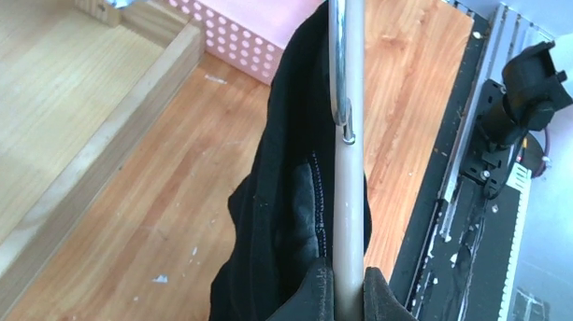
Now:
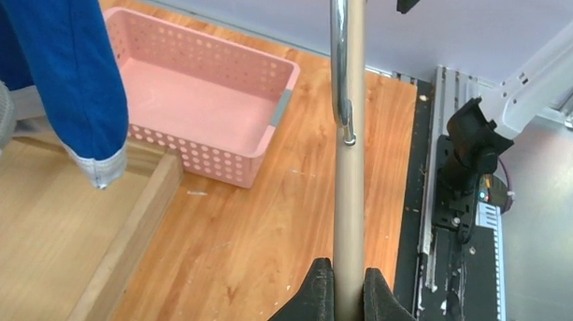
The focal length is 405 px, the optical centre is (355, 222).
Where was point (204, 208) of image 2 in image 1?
[220, 98]
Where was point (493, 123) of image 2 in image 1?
[563, 75]
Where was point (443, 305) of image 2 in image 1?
[453, 258]
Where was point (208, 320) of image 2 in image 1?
[207, 219]
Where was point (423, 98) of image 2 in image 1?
[477, 35]
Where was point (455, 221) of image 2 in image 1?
[484, 174]
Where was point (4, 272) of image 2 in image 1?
out of view
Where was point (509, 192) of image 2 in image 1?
[545, 158]
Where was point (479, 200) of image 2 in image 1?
[514, 157]
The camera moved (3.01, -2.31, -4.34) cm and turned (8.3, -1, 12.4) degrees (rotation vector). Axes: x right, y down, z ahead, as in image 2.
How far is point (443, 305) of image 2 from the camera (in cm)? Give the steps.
In image 1: (453, 258)
Lens distortion: small
Corrected for the turn = (453, 258) rotated by (-8.3, 1, -12.4) degrees = (475, 295)
Shift in x = 475 - 443 = 32 px
Pixels from centre = 475 - 355 = 120 px
Depth = (focal length * move right - pixels from centre * move ahead) / shift = (405 * 3.01 - 120 * (-4.34)) / 32 = (1219.05 - (-520.8)) / 32 = 1739.85 / 32 = 54.4 cm
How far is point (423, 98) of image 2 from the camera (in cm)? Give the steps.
In image 1: (477, 35)
Lens distortion: small
Corrected for the turn = (477, 35) rotated by (-8.3, 1, -12.4) degrees = (443, 80)
Shift in x = 443 - 423 = 20 px
Pixels from centre = 443 - 355 = 88 px
Depth = (focal length * move right - pixels from centre * move ahead) / shift = (405 * 3.01 - 88 * (-4.34)) / 20 = (1219.05 - (-381.92)) / 20 = 1600.97 / 20 = 80.0 cm
